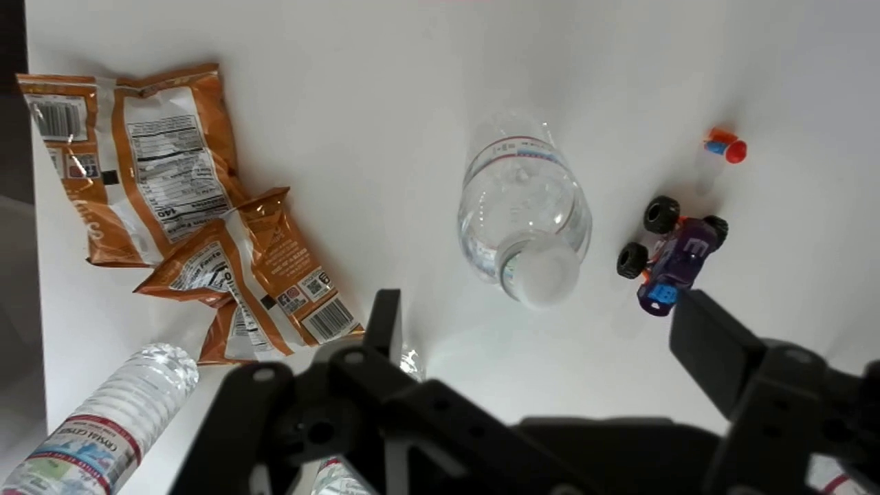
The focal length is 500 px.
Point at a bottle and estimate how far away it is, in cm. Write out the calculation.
Location: (86, 458)
Edges: (78, 407), (136, 466)
Size in pixels = sqrt((136 - 78)**2 + (466 - 407)**2) = 83 px
Real size ~ 6.2 cm
Distance from the camera = focal length * real size / size in pixels = 500 * 6.2 / 83 = 37.3 cm
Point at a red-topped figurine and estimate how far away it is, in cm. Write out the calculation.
Location: (722, 141)
Edges: (708, 134), (745, 156)
Size in pixels = sqrt((745 - 708)**2 + (156 - 134)**2) = 43 px
Real size ~ 3.0 cm
Distance from the camera = focal length * real size / size in pixels = 500 * 3.0 / 43 = 34.9 cm
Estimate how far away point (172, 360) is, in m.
0.449
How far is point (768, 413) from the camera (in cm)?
8.9
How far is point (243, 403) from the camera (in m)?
0.099
